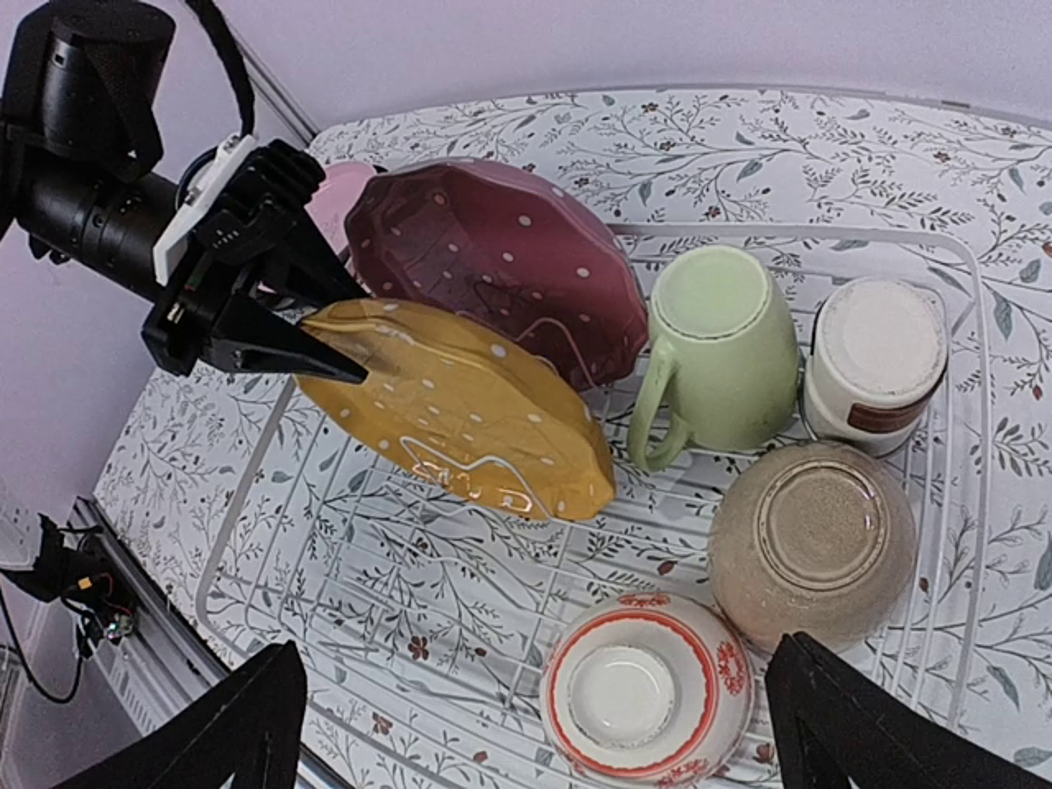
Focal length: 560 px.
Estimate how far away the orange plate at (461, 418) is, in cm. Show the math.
True size ≈ 16.4 cm
Edges: (303, 328), (615, 484)
Size in the image = √((615 − 303)² + (484 − 328)²) = 349 px
Depth = focal length × true size ÷ size in the image = 560 × 16.4 ÷ 349 = 26.3 cm
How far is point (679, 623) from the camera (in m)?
0.238
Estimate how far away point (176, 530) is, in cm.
51.6
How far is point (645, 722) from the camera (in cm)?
20.5
